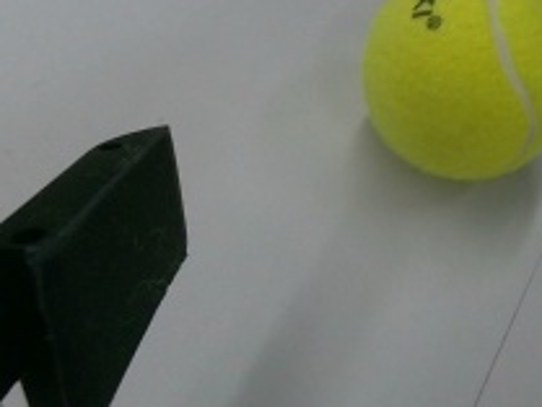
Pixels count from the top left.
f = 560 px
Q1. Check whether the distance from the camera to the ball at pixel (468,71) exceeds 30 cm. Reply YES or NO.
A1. NO

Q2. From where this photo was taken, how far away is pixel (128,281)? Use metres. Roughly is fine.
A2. I'd estimate 0.09 m.

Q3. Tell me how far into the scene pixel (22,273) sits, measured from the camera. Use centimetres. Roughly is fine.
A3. Approximately 7 cm.

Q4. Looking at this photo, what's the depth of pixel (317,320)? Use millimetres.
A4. About 165 mm from the camera.

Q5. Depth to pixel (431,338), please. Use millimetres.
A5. Around 161 mm.

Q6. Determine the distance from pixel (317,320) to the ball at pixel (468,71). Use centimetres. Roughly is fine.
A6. About 8 cm.

